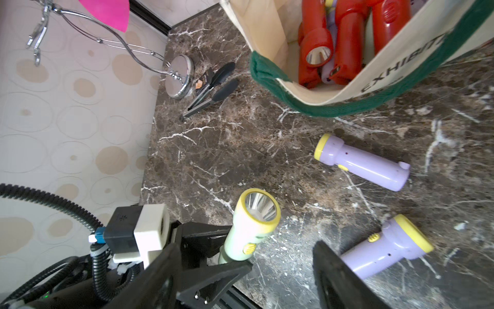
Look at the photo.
From the gripper's fingertips, is the cream tote bag at [267, 31] at most 11 centimeters away in a straight line? Reply YES or NO.
NO
Is advancing the gripper 7.2 centimeters too little to take its fingertips up to the pale green flashlight? Reply YES or NO.
NO
Say whether the cream tote bag at [267, 31] appears up or down from the pale green flashlight in the image.
Up
